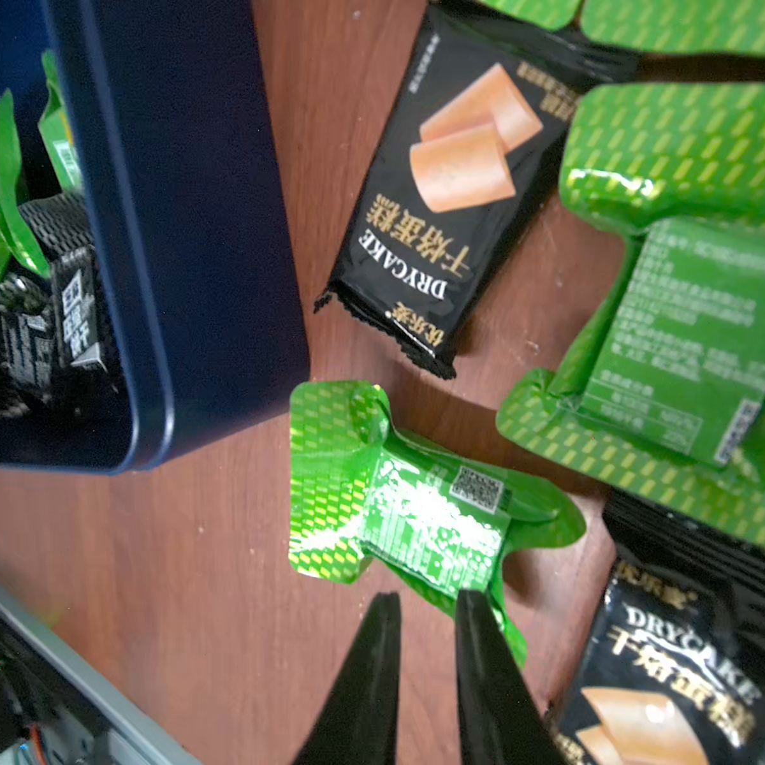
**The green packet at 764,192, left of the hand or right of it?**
Right.

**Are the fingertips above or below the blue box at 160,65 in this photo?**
Below.

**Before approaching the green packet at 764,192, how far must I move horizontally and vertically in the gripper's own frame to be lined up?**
2.3 inches right, 3.2 inches up.

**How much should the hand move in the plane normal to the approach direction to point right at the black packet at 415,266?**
0.2 inches left, 2.5 inches up.

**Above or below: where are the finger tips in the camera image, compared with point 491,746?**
Above.

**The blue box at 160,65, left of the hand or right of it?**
Left.

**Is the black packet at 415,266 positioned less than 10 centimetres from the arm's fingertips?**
Yes.

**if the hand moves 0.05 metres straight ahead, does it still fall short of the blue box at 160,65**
Yes.

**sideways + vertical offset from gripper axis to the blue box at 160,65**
2.8 inches left, 4.2 inches up.

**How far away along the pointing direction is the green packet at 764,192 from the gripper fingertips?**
Around 0.8 inches.

